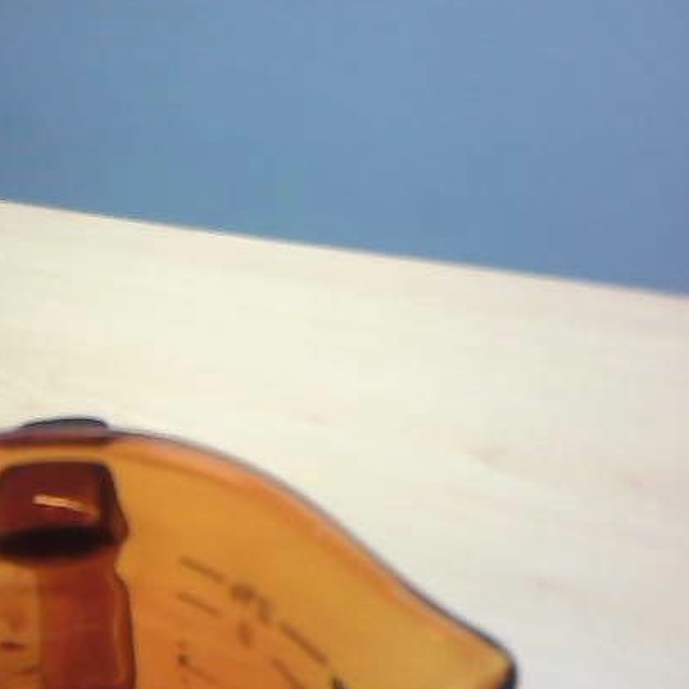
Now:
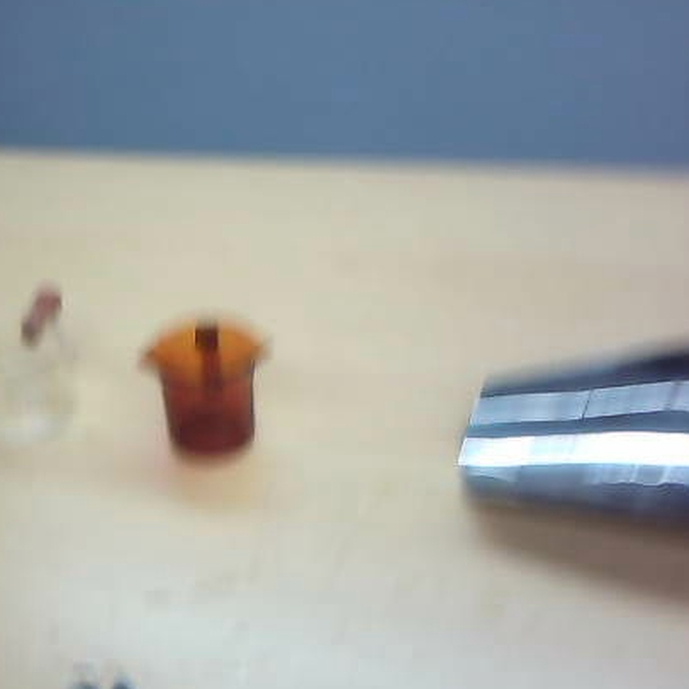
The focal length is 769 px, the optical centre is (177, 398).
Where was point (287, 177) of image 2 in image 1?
[377, 287]
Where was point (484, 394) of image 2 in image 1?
out of view
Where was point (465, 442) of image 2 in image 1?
out of view
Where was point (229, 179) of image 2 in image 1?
[300, 282]
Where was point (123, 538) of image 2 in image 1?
out of view
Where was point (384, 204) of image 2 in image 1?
[519, 349]
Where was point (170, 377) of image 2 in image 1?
out of view
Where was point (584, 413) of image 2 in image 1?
out of view
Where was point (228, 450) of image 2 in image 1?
out of view
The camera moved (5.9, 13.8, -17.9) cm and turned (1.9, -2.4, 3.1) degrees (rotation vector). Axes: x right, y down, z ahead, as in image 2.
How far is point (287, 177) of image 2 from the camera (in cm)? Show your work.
Same point in image 1: (377, 287)
Lens distortion: small
With the camera's turn undone = (377, 287) rotated by (-1.9, 2.4, -3.1) degrees = (405, 300)
Parallax in y = 300 - 177 = 123 px
Pixels from centre = 300 - 398 = -98 px
Depth = (focal length * move down - pixels from centre * move ahead) / parallax = (769 * 13.8 - (-98) * (-17.9)) / 123 = (10612.2 - 1754.2) / 123 = 8858 / 123 = 72.0 cm
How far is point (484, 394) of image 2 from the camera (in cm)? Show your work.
Same point in image 1: out of view, so can't triangulate
Depth ≈ 41.1 cm
